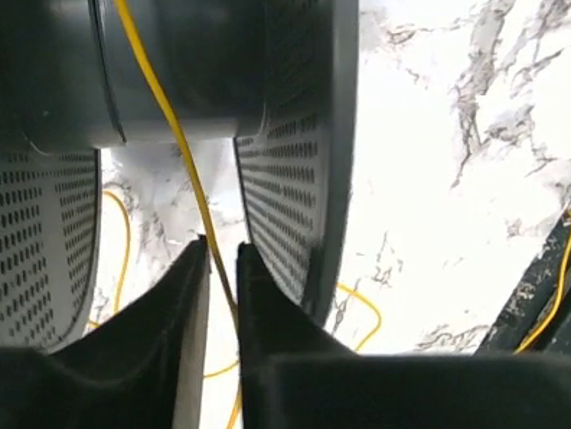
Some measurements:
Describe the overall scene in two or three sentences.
A dark gripper reaches in from the bottom of the view, with a thin yellow cord passing by its tips. Around it is a dark grey object with a smooth rounded middle and side walls covered in rows of small slots or holes. Everything sits over a white surface with grey marble-like veining, where more of the yellow cord lies in loose curves.
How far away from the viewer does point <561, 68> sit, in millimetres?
285 millimetres
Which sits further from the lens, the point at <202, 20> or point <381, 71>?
point <381, 71>
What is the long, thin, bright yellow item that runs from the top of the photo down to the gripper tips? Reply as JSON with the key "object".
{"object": "cord"}
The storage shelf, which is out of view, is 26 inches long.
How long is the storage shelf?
The storage shelf is 26 inches long.
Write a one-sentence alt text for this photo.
A dark gripper at a thin yellow cord beside a grey perforated object on a white marble-patterned surface.
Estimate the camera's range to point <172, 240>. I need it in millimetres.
279 millimetres
